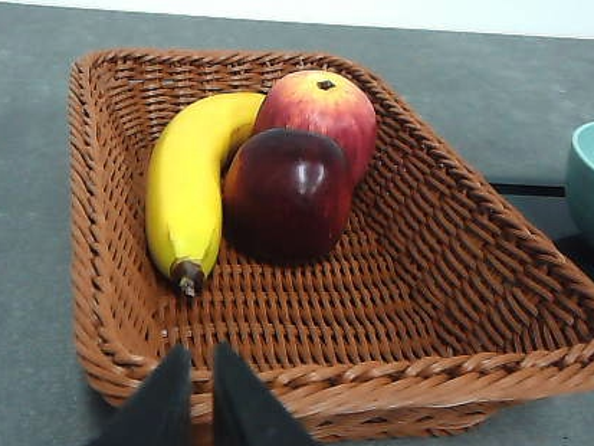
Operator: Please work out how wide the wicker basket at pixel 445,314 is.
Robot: approx. 19 centimetres
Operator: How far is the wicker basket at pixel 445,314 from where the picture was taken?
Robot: approx. 30 centimetres
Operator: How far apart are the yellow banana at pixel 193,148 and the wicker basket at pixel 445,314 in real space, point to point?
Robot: approx. 15 centimetres
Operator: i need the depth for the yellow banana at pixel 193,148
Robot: approx. 34 centimetres
